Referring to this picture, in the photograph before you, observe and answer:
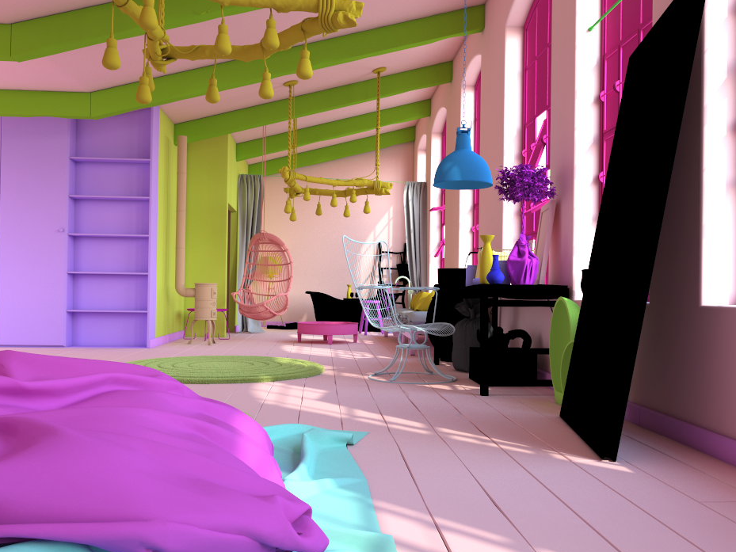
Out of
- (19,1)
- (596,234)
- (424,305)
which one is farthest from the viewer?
(424,305)

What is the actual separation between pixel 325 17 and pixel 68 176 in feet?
18.7

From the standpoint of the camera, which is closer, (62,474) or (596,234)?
(62,474)

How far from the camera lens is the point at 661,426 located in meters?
3.75

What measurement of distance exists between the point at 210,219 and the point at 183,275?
168cm

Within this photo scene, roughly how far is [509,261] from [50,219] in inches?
235

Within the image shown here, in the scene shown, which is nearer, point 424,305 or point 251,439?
point 251,439

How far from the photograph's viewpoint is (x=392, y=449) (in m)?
3.32

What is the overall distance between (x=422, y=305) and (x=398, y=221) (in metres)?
5.10

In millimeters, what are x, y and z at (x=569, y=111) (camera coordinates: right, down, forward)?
(1526, -1249, 5338)

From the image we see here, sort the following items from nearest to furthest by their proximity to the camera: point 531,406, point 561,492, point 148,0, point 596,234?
1. point 561,492
2. point 148,0
3. point 596,234
4. point 531,406

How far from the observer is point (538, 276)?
18.4ft

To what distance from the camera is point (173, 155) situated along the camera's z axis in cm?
992

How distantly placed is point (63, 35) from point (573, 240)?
4492 millimetres

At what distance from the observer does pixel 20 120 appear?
862 cm

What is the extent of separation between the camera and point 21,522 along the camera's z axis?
4.52 feet

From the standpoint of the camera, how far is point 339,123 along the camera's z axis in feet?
39.9

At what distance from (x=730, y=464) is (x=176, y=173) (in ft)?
28.3

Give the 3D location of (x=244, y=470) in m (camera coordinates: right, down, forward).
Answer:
(-0.35, 0.56, 2.01)

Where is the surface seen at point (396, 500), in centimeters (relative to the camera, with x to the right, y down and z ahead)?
(10, 80, 250)

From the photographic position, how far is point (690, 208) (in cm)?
355

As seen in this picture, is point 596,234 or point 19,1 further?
point 19,1

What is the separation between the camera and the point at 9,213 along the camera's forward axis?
858 cm
